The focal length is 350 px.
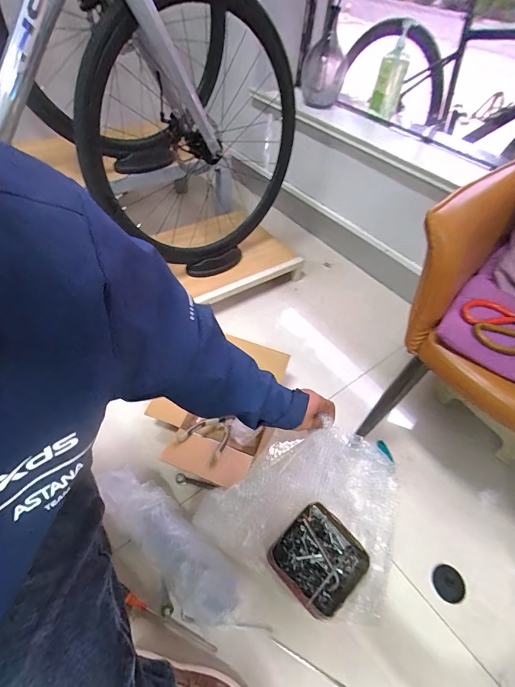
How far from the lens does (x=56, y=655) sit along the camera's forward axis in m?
0.26

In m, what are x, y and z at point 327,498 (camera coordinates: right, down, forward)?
(0.154, 0.338, 0.760)

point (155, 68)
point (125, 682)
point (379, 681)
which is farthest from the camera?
point (155, 68)

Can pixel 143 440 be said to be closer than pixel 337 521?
No

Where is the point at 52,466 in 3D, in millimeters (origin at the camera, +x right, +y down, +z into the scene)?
(-138, 82, 234)

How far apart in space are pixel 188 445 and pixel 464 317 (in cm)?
60.6

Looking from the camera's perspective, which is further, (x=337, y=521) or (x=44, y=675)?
(x=337, y=521)

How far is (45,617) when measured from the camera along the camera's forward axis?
27.4 centimetres

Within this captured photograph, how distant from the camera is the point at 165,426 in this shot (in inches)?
35.27

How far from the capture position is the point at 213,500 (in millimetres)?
720

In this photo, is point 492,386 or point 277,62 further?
point 277,62

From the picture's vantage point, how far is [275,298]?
1.34m

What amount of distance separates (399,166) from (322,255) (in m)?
0.46

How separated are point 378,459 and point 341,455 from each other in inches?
3.74

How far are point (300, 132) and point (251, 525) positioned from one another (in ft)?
4.47

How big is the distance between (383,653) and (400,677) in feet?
0.13

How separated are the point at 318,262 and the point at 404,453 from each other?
2.794 feet

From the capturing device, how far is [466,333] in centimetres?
54.8

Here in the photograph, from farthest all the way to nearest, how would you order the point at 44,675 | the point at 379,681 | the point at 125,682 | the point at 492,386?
the point at 379,681, the point at 492,386, the point at 125,682, the point at 44,675

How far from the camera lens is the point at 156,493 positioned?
0.73 m

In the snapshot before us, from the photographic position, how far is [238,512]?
71.2cm

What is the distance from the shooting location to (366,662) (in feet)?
2.06

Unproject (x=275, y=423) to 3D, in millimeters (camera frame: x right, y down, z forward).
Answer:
(31, 140, 611)
